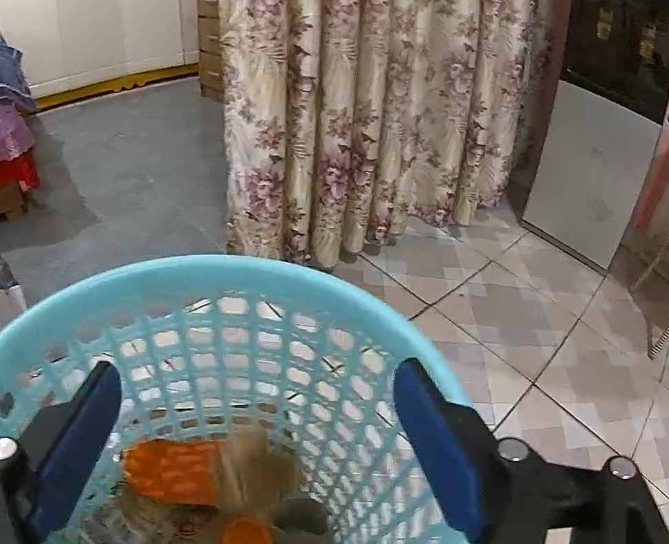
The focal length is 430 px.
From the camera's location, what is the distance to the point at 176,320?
25.2 cm

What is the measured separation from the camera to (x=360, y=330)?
230 millimetres

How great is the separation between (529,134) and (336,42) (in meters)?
1.030

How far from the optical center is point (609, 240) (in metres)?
1.111

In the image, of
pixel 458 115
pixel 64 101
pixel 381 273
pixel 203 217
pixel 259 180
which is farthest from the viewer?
pixel 64 101

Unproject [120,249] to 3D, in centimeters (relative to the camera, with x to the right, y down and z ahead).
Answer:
(-57.1, -5.8, 104.1)

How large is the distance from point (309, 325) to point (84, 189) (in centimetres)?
136.3

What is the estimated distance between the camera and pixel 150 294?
23.7 cm

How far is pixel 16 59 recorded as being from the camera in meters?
1.144

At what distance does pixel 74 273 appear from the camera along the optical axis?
36.96 inches

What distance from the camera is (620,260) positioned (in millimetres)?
1244

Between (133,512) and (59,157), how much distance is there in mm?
1701

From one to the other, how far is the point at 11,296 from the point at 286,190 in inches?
21.27

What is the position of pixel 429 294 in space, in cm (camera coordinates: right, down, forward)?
(23.2, 5.4, 102.0)

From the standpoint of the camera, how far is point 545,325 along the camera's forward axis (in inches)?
38.12

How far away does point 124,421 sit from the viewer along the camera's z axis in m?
0.265

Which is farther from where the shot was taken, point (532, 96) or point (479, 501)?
point (532, 96)

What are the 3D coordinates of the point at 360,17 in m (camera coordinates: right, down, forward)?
(0.067, -0.465, 0.690)

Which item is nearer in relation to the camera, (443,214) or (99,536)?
(99,536)

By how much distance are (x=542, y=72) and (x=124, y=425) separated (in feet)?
5.131

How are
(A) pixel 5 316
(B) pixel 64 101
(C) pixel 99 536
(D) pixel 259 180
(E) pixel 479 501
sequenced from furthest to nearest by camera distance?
(B) pixel 64 101 > (D) pixel 259 180 > (A) pixel 5 316 > (C) pixel 99 536 > (E) pixel 479 501

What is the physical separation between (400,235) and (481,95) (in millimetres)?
457
